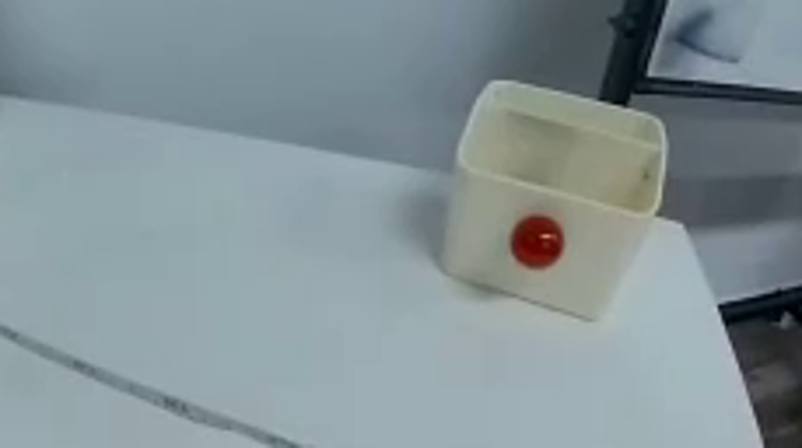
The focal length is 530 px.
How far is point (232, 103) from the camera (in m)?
0.776
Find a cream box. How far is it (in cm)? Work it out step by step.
Position in the image: (551, 201)
Endpoints: (453, 175), (650, 224)
Size in pixels = sqrt((650 - 453)^2 + (224 - 175)^2) = 203 px
Real size ≈ 11.6 cm
Distance = focal length * real size / size in pixels = 530 * 11.6 / 203 = 30.3 cm
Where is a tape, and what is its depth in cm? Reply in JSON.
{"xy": [36, 344], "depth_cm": 27.6}
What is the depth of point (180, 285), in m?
0.328
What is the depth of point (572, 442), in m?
0.246
